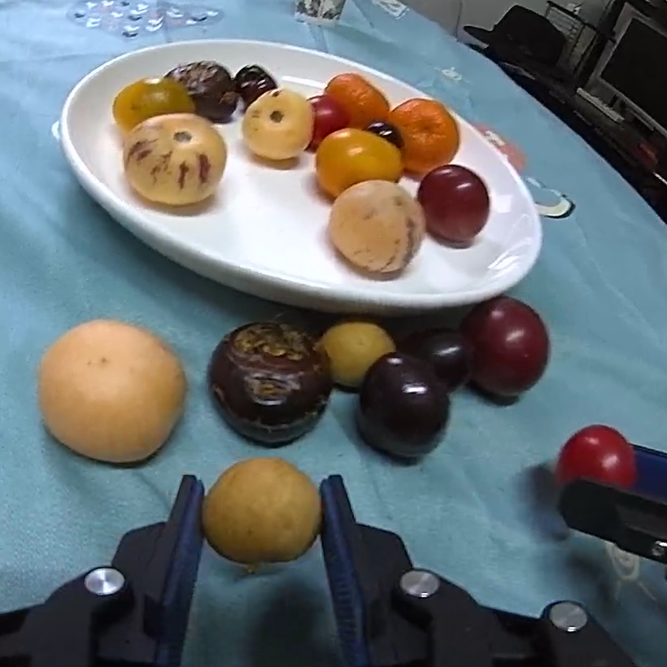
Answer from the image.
Please determine how far apart the large dark red plum at pixel 506,347 and the small round yellow-brown fruit at pixel 262,510 are. 116 mm
Estimate the distance that separates the small yellow fruit at pixel 355,354 and the dark brown mottled fruit at pixel 270,384. 35 mm
Can the hand, opened 66 mm, get around the large pale orange fruit at pixel 111,390? (yes/no) yes
Which of these is closer to the viewer: the large pale orange fruit at pixel 111,390 or the small round yellow-brown fruit at pixel 262,510? the small round yellow-brown fruit
